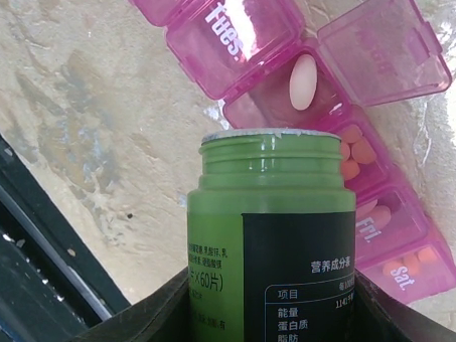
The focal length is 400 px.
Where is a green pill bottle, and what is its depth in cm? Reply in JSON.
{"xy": [272, 208], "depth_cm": 9.3}
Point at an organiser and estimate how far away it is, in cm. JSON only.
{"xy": [236, 38], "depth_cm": 12.2}
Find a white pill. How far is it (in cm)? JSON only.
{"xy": [303, 82], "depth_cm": 14.0}
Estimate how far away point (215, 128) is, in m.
0.166
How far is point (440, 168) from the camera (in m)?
0.159
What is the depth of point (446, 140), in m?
0.152
